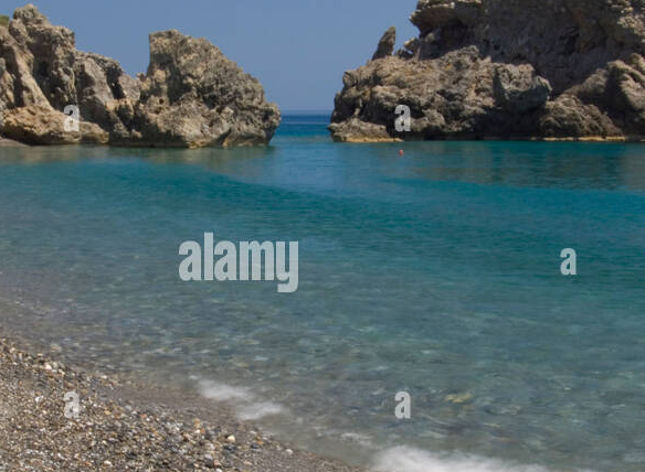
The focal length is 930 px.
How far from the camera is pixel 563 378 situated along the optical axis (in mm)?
14332

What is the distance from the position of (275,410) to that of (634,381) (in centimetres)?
561

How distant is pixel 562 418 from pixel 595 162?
197 feet

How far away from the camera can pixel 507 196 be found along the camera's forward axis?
45238 millimetres

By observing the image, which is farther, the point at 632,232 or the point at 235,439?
the point at 632,232

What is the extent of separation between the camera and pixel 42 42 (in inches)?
2836

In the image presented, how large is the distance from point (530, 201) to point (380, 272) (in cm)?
2149

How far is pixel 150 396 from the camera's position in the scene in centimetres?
1289

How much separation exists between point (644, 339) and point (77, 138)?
63.6 metres

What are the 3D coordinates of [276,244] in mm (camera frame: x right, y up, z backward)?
(-1412, -265, -28347)

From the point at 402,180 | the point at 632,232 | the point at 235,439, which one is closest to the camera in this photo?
the point at 235,439

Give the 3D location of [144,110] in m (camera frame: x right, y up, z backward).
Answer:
(-14.71, 10.25, -76.80)

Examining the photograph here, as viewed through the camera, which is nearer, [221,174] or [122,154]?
[221,174]

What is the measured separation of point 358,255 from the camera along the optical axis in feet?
86.6

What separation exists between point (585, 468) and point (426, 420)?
2.16m

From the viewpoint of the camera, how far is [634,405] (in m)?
13.2

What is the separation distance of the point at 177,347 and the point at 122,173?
38.0 meters

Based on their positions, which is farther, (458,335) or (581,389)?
(458,335)

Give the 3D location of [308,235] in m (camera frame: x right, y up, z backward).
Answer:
(-0.48, 0.00, -30.67)

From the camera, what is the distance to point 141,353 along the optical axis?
1500 cm

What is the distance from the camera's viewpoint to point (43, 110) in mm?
71404

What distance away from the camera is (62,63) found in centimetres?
7365

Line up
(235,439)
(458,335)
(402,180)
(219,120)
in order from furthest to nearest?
1. (219,120)
2. (402,180)
3. (458,335)
4. (235,439)
